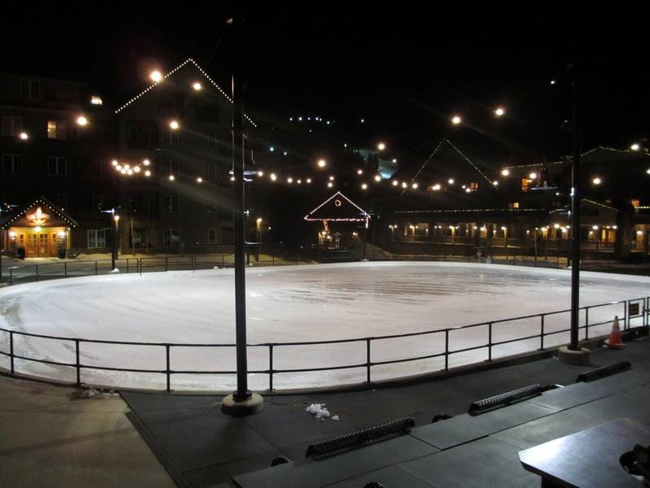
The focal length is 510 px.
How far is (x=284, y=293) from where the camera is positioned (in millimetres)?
21391

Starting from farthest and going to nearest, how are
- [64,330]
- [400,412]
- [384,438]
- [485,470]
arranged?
[64,330] > [400,412] > [384,438] > [485,470]

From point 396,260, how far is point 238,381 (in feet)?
110

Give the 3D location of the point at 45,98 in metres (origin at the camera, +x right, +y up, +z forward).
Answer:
(-21.40, 11.18, 39.19)

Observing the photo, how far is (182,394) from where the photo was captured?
778 centimetres

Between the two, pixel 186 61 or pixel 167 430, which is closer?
pixel 167 430

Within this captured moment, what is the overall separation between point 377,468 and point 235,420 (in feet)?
7.88

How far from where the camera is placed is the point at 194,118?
4200cm

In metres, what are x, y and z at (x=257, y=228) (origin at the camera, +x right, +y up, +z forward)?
(-5.63, 1.25, 42.41)

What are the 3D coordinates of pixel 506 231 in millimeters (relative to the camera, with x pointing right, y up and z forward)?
(16496, 1144, 46438)

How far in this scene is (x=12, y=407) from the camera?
705 centimetres

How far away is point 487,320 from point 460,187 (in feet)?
133

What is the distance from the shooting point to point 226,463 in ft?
17.9

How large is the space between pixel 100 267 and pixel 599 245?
38.2 m

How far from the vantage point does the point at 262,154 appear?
47906 mm

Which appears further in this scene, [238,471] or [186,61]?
[186,61]

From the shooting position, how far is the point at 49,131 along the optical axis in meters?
39.2

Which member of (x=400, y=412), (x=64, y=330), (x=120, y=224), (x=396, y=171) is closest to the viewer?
(x=400, y=412)

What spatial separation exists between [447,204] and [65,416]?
50.8m

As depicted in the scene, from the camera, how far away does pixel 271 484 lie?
4664 mm

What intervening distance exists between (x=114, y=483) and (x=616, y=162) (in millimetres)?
43718

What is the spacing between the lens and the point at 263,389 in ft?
28.4

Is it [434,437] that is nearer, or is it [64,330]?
[434,437]
